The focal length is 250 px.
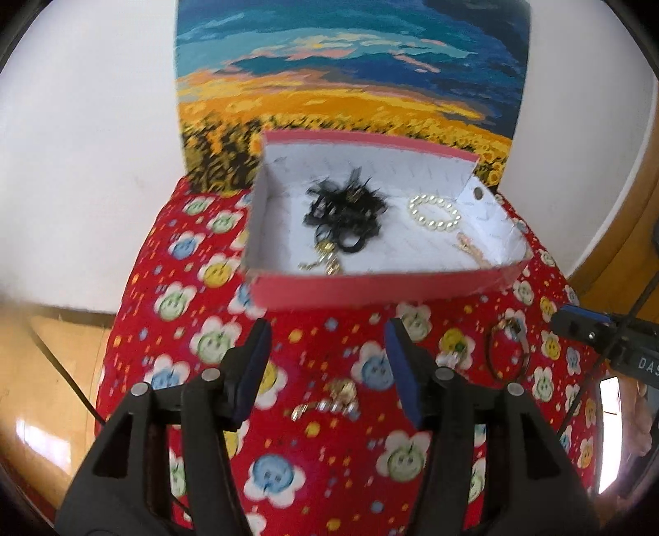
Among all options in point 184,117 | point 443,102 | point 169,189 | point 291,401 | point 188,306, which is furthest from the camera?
point 169,189

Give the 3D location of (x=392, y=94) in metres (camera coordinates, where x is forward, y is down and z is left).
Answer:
(0.253, -0.207, -0.082)

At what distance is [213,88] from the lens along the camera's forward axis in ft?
0.729

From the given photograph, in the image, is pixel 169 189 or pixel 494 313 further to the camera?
pixel 169 189

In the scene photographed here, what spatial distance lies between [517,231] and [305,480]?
313 millimetres

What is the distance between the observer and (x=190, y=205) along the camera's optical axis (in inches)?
11.42

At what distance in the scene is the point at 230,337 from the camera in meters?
0.180

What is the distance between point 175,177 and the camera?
339 mm

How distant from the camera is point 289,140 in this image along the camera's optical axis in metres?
0.251

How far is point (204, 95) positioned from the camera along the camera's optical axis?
0.739ft

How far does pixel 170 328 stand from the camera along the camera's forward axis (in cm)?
17.7

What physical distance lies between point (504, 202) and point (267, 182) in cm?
40.6

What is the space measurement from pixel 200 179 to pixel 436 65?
13.64 inches

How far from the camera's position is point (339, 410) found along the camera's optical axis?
0.152 metres

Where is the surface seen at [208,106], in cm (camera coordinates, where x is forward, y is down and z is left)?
(23.6, -18.7, 14.0)

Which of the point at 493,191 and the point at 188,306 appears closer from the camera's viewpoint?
the point at 188,306

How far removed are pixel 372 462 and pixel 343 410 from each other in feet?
0.145

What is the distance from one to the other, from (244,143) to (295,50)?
0.133m

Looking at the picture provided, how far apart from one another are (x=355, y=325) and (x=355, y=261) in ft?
0.222

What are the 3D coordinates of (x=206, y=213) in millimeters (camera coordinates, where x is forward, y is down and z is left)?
(280, -60, 144)

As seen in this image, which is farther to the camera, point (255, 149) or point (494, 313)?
point (255, 149)

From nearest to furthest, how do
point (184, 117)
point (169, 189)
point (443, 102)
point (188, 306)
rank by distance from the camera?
1. point (188, 306)
2. point (184, 117)
3. point (443, 102)
4. point (169, 189)

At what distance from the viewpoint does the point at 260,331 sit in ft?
0.339
